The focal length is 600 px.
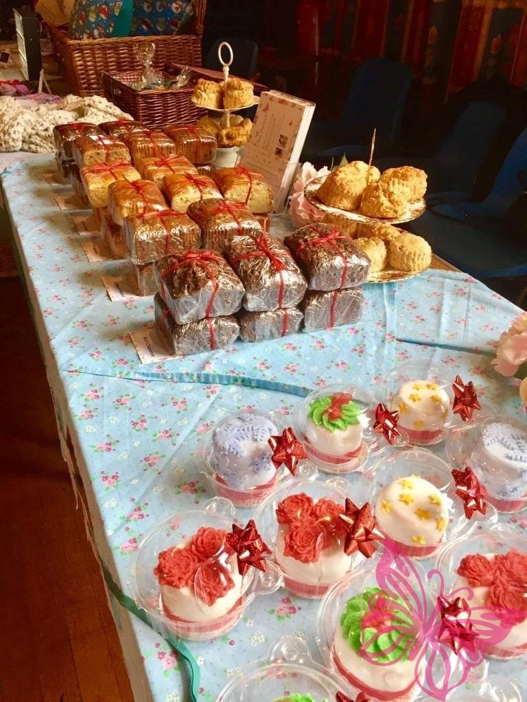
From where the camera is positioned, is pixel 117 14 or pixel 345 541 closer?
pixel 345 541

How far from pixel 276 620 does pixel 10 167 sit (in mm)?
1889

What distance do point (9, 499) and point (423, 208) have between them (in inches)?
59.2

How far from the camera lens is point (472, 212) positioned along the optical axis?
2.50 m

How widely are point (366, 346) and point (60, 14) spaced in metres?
3.24

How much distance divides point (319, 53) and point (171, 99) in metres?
2.30

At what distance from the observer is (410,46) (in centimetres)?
331

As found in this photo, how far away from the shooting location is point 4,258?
287 cm

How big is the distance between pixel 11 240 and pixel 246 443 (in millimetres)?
2084

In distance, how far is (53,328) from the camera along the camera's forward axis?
1.30 meters

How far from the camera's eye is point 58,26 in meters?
3.11

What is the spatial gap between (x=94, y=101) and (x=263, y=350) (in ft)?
5.30

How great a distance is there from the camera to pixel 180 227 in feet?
4.51

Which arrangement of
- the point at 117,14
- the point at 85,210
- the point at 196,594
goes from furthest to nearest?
1. the point at 117,14
2. the point at 85,210
3. the point at 196,594

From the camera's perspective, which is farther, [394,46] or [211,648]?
[394,46]

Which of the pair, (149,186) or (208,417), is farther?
(149,186)

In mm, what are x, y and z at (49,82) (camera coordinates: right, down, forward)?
(-1248, -1569, 3506)

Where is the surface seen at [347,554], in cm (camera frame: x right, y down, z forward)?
(10, 25, 75)

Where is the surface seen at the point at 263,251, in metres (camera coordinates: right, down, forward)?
(0.00, -0.20, 1.22)

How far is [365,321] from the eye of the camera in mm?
1359

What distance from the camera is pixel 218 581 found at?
0.72 m

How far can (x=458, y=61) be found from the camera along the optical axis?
299 centimetres

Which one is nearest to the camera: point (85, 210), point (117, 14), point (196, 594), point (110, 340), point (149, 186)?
point (196, 594)
